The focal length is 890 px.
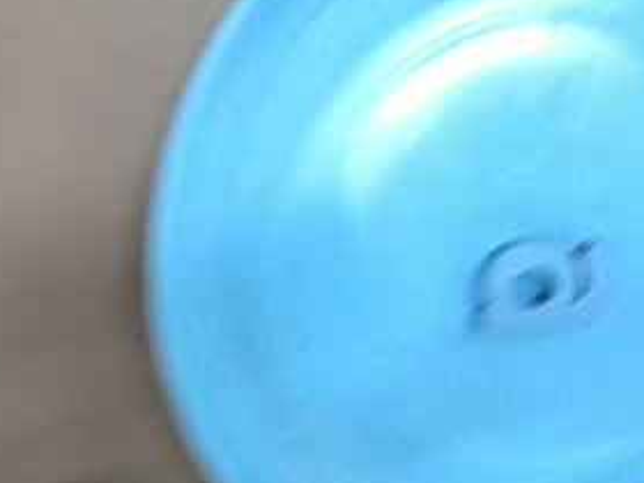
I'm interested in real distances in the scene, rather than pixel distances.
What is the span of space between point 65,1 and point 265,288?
0.083 meters

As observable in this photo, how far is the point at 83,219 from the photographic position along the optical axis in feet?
0.718

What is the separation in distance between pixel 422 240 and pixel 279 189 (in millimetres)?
38

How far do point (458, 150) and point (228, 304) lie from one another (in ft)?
0.222

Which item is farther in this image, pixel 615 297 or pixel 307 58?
pixel 615 297

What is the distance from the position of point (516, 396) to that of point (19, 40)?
15.2 cm

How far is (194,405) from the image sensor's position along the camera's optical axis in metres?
0.207

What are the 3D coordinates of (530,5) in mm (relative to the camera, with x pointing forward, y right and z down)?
(219, 49, -55)

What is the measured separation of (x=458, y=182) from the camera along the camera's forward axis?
224mm

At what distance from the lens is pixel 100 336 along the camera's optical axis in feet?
0.733

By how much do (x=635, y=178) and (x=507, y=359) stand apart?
0.055 meters

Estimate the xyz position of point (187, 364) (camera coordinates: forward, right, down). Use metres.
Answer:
(0.206, -0.032, 0.029)

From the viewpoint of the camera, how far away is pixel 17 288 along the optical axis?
21.9cm

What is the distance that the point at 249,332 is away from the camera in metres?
0.216

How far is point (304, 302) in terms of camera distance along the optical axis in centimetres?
22.0

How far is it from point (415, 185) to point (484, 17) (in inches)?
1.66

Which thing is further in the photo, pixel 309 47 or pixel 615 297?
pixel 615 297

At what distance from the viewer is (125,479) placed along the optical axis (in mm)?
230

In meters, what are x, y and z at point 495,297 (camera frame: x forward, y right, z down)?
(0.227, 0.043, 0.015)

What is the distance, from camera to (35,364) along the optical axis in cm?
22.3
